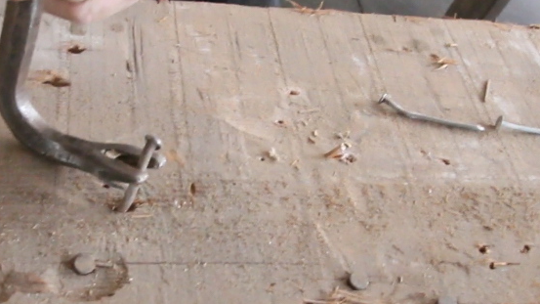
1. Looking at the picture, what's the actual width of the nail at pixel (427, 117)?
0.4 cm
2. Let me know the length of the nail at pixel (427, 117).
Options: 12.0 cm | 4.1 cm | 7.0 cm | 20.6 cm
7.0 cm
